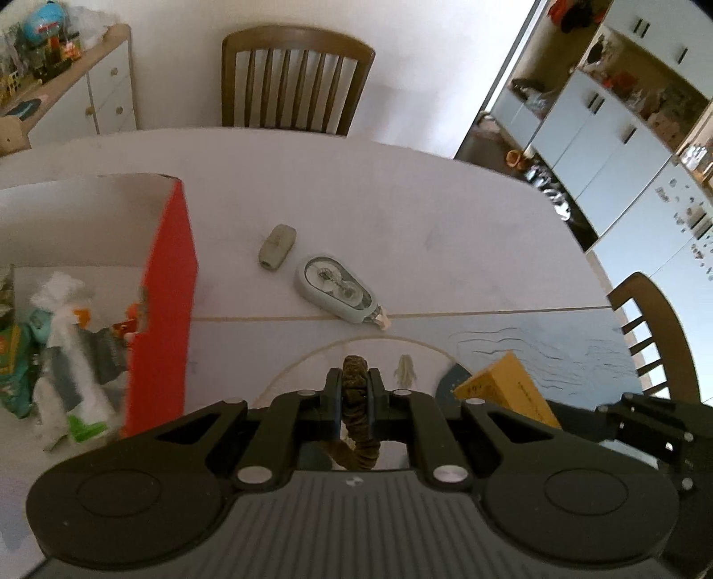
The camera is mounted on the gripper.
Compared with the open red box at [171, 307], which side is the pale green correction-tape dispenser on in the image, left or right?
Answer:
Right.
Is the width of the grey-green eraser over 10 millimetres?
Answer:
Yep.
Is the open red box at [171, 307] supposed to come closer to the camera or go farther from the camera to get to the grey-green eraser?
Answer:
Farther.
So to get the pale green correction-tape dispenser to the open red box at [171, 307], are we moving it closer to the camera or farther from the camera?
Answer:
Closer.
